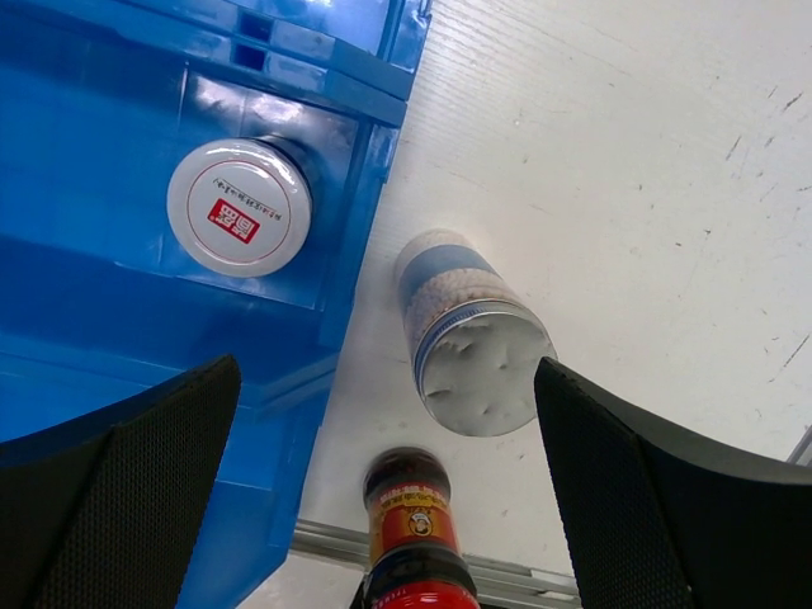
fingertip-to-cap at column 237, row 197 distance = 11.3 cm
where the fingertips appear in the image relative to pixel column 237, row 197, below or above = below
